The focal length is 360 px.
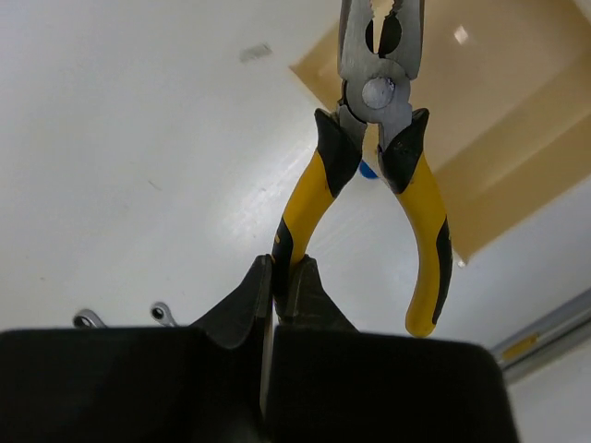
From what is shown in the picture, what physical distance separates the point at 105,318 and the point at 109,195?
169mm

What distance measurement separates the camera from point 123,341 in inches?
1.32

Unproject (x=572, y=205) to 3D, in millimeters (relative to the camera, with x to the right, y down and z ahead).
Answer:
(254, -18, 328)

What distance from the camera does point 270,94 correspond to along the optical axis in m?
0.343

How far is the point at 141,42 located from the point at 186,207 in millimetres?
166

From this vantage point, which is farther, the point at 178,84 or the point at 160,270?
the point at 160,270

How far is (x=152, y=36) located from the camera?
1.129ft

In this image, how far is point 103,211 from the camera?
1.357 feet

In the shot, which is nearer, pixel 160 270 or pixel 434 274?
pixel 434 274

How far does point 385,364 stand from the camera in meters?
0.032

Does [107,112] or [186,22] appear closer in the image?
[186,22]

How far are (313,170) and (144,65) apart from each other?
1.025 ft

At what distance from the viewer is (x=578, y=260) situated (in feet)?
1.123

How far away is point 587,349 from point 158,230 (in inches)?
18.34

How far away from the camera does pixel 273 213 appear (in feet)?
1.245

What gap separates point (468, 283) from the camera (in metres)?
0.367

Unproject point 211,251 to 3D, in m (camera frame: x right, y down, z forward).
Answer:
(-0.093, 0.030, 0.406)
